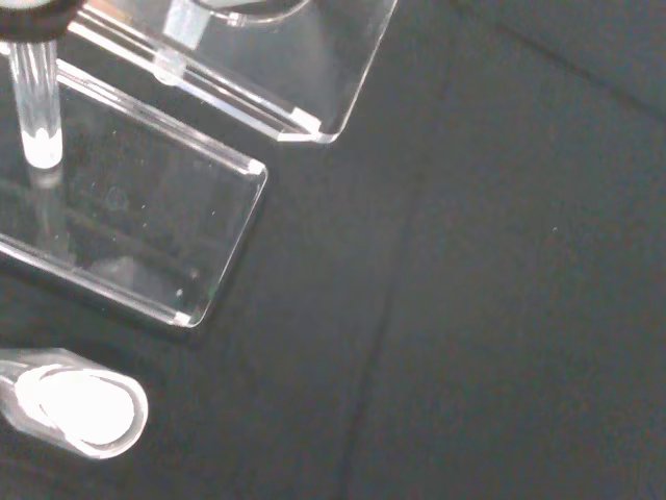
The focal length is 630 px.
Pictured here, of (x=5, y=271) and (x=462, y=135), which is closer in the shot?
(x=5, y=271)

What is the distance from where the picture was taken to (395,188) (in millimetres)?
376

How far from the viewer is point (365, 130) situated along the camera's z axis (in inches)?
14.96

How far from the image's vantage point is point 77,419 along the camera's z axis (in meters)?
0.27

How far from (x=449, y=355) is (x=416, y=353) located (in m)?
0.02

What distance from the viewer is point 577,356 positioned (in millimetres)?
391

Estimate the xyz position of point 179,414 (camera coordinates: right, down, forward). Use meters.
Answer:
(-0.072, 0.075, 0.295)

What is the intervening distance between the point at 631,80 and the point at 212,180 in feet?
1.10

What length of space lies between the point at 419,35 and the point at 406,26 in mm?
11

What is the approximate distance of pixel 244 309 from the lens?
0.32 m

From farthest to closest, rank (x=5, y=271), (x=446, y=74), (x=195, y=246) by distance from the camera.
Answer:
(x=446, y=74) > (x=195, y=246) > (x=5, y=271)

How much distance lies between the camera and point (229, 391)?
12.07 inches

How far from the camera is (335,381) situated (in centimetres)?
32.8

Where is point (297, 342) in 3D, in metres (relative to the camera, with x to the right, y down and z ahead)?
(-0.020, 0.047, 0.326)

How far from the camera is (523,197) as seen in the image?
41.1cm

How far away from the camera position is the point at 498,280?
385 mm

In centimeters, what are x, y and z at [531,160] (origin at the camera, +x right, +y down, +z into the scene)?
(12.9, -6.0, 42.2)

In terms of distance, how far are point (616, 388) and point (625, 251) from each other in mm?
94

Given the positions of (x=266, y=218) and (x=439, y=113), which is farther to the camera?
(x=439, y=113)

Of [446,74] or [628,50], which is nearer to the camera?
[446,74]

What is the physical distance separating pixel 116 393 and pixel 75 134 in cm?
12.8

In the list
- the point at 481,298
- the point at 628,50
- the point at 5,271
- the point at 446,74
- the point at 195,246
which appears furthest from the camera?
the point at 628,50

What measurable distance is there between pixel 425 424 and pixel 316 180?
146mm
